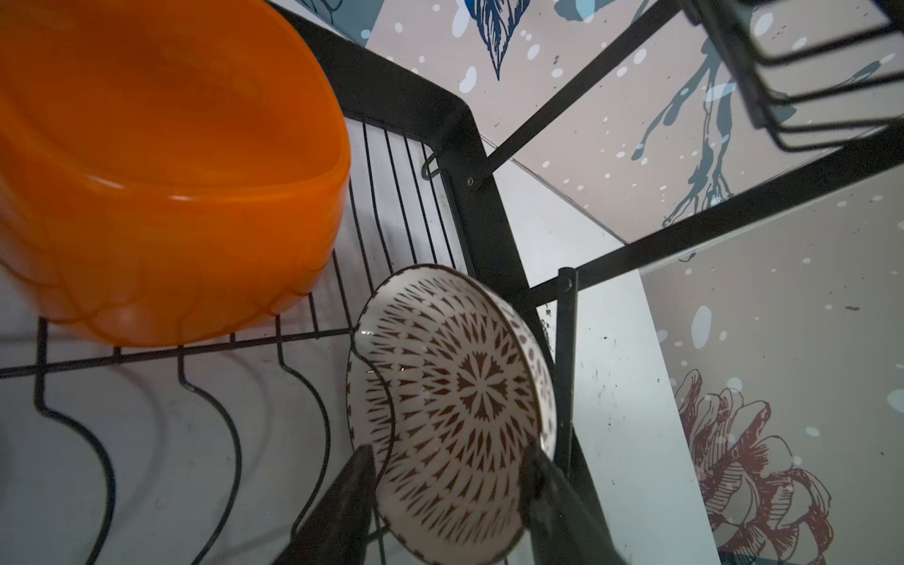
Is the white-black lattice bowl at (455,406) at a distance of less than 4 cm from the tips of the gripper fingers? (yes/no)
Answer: No
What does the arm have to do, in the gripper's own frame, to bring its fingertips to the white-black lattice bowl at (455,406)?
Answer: Right 0.4 cm / down 4.2 cm / forward 5.8 cm
